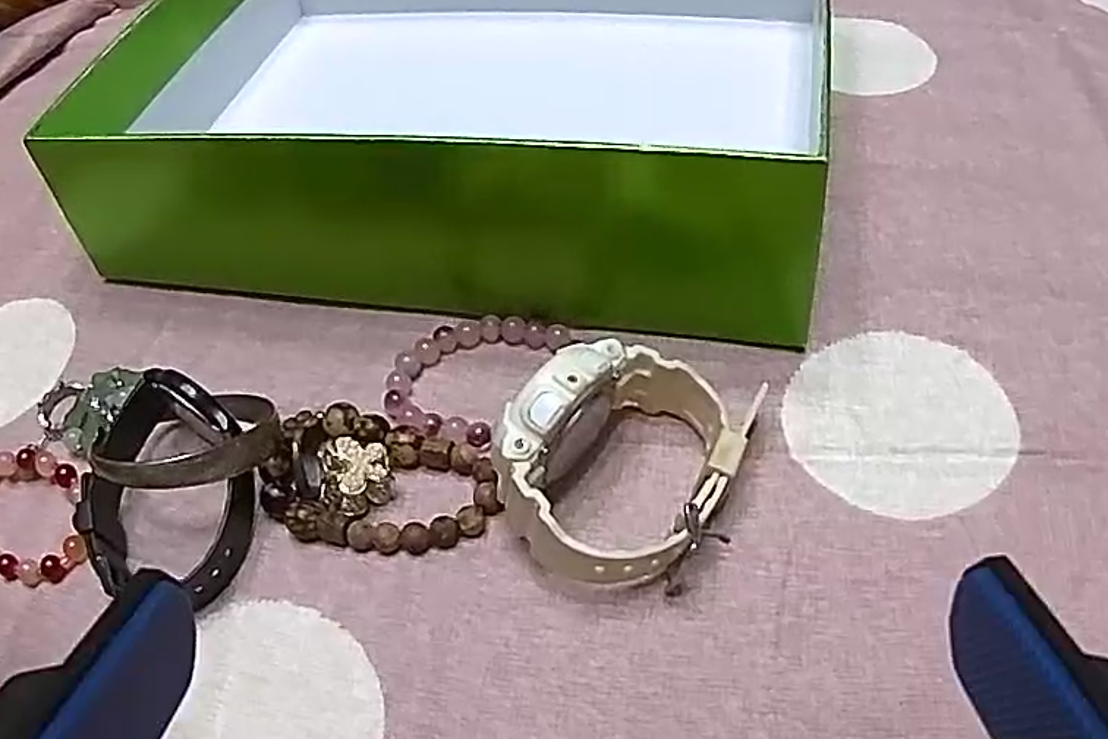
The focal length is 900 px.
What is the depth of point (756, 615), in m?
0.219
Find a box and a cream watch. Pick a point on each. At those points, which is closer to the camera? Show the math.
Box: pixel (440, 98), depth ≈ 38.7 cm
Cream watch: pixel (554, 423), depth ≈ 22.0 cm
Depths: 22.0 < 38.7
Closer: cream watch
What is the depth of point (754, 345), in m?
0.279
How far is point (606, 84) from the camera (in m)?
0.381
